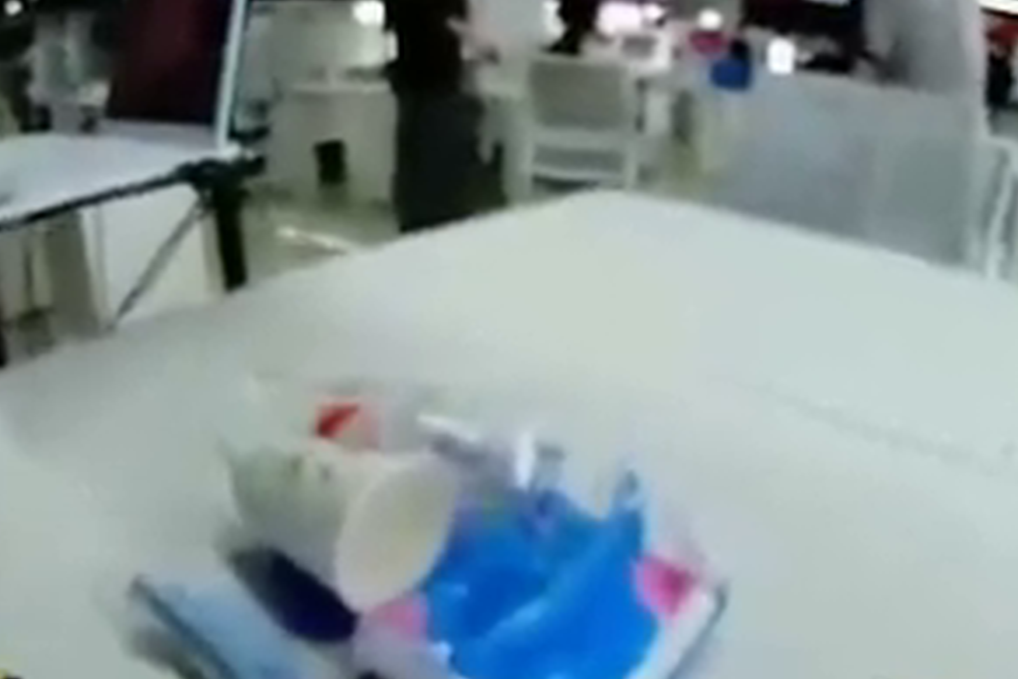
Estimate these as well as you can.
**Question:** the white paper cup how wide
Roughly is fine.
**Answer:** 2 in

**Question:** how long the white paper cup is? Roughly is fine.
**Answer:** 4 in

